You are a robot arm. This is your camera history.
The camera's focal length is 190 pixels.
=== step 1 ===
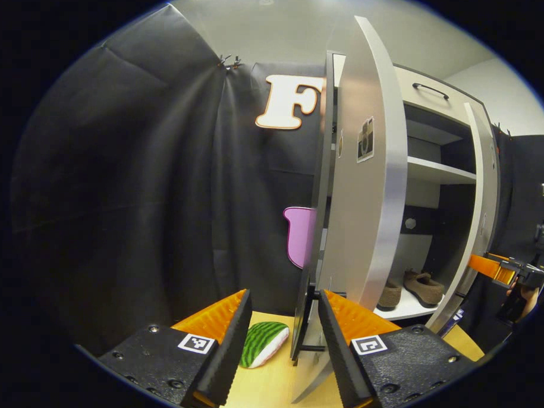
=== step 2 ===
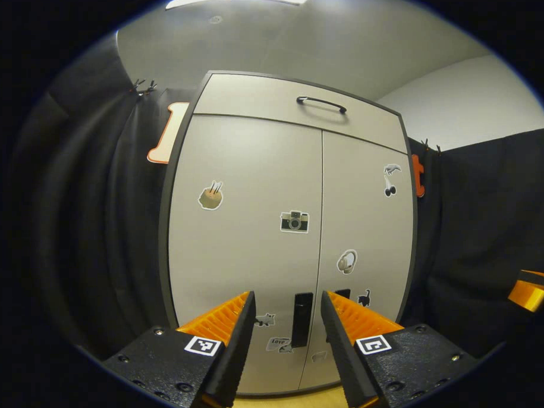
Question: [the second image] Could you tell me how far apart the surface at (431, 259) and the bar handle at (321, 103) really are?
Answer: 110.1cm

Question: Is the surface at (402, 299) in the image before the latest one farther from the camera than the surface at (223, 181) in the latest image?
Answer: yes

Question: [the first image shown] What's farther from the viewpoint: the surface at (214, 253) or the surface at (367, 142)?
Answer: the surface at (214, 253)

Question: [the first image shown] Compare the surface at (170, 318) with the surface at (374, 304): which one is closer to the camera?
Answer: the surface at (374, 304)

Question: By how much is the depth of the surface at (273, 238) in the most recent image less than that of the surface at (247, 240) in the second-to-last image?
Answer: 45.6cm

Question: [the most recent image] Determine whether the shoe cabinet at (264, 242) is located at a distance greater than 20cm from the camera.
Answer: yes

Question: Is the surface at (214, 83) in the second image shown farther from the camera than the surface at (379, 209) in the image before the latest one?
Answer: yes

